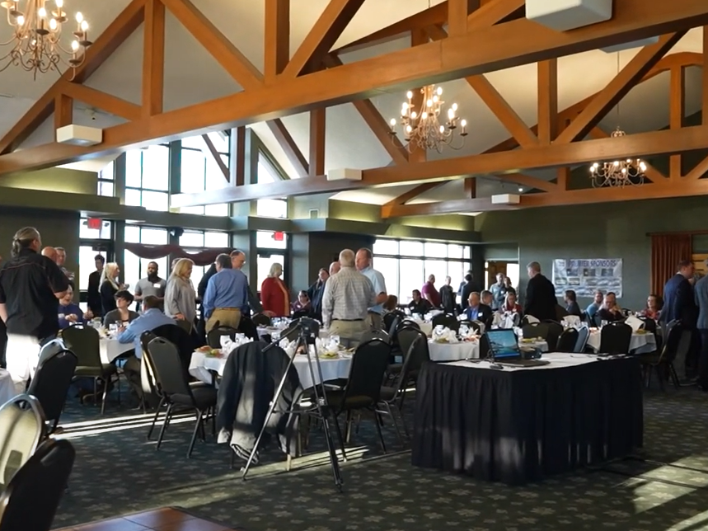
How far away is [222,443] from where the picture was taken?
5486mm

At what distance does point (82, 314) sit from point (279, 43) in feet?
16.3

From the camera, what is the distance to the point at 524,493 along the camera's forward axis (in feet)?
15.8

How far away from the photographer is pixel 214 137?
54.4 ft

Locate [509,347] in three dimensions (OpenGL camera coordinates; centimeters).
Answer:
(108, -57, -556)

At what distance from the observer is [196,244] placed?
53.7 feet

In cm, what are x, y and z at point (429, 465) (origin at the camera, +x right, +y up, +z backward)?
(51, -134, -542)

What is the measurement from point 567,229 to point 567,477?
548 inches

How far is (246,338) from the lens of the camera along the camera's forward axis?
6.81 m

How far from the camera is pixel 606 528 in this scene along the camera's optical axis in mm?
4164

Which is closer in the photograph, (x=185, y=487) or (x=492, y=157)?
(x=185, y=487)

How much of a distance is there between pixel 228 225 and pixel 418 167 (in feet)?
19.8

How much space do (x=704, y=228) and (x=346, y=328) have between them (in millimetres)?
11616

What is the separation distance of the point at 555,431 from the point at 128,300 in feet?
18.0

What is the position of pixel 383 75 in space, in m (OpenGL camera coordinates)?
(0.23, 1.46, -6.25)

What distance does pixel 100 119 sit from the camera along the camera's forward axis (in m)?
12.1

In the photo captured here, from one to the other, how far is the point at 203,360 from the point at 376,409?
52.4 inches

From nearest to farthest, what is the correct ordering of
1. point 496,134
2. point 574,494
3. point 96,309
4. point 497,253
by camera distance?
point 574,494 < point 96,309 < point 496,134 < point 497,253

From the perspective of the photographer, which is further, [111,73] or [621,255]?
[621,255]

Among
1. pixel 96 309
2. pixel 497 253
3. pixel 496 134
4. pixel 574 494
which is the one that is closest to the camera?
pixel 574 494

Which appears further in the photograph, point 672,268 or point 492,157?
point 672,268

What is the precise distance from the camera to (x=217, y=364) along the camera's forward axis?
5.96 m

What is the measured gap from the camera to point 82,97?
10158 millimetres
